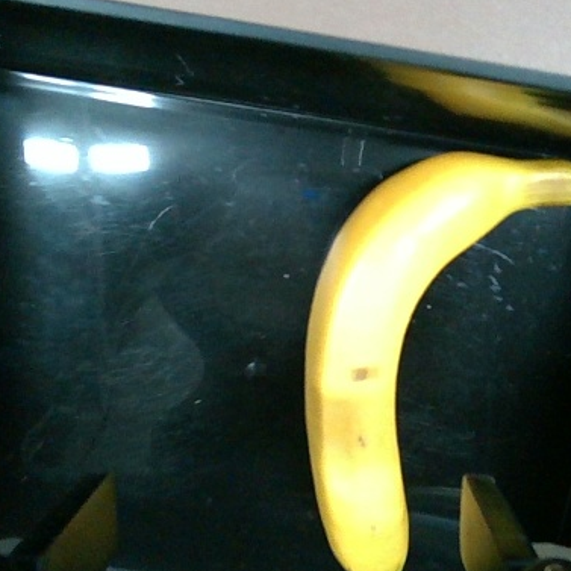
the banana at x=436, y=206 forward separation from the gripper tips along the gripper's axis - 5.1 cm
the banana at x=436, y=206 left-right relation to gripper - right
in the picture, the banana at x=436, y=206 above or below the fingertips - above
